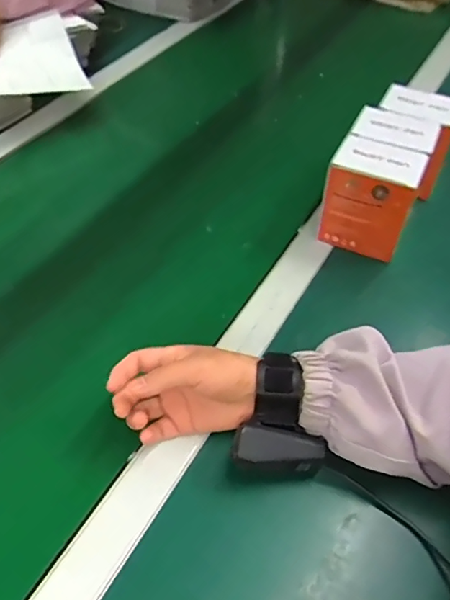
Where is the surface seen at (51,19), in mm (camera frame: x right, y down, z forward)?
(-258, -417, 796)

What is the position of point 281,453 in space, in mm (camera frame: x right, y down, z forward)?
(42, 114, 399)

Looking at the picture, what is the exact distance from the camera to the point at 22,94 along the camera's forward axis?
0.738 meters

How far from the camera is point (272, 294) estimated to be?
1.762 feet

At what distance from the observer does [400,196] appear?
1.684 ft

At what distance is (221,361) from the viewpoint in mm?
411

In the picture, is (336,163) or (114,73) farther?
(114,73)

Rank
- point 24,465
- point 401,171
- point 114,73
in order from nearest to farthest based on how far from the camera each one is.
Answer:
point 24,465
point 401,171
point 114,73

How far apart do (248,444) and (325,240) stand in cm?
28.1

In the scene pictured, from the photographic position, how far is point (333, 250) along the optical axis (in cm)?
59.9

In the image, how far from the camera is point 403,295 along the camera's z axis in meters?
0.598

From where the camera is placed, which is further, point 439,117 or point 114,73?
point 114,73

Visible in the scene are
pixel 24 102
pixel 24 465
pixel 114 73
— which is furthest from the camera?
pixel 114 73

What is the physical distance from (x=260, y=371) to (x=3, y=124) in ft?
1.843

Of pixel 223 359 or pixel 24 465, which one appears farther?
pixel 24 465

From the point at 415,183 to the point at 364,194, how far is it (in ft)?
0.204

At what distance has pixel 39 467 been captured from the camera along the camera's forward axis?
468mm

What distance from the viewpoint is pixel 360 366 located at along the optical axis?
0.400 metres

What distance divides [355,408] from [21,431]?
0.958ft

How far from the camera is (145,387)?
0.406 m

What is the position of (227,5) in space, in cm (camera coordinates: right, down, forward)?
(0.4, -58.8, 107.0)

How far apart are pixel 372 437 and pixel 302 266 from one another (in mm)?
233

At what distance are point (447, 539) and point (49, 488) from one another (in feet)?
1.055
